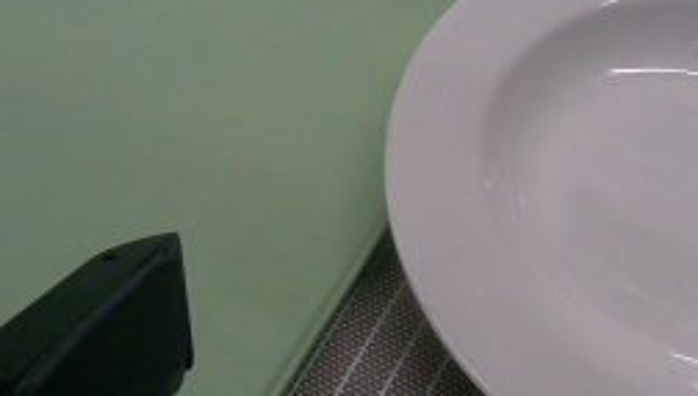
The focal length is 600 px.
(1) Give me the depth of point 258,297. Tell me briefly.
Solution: In this image, the depth of point 258,297 is roughly 21.2 centimeters.
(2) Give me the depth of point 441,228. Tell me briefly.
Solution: In this image, the depth of point 441,228 is roughly 18.2 centimeters.
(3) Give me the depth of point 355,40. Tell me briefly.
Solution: In this image, the depth of point 355,40 is roughly 26.5 centimeters.
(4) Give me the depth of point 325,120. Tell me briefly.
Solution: In this image, the depth of point 325,120 is roughly 24.6 centimeters.
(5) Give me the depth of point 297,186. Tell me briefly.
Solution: In this image, the depth of point 297,186 is roughly 23.2 centimeters.
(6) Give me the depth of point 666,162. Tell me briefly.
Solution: In this image, the depth of point 666,162 is roughly 20.6 centimeters.
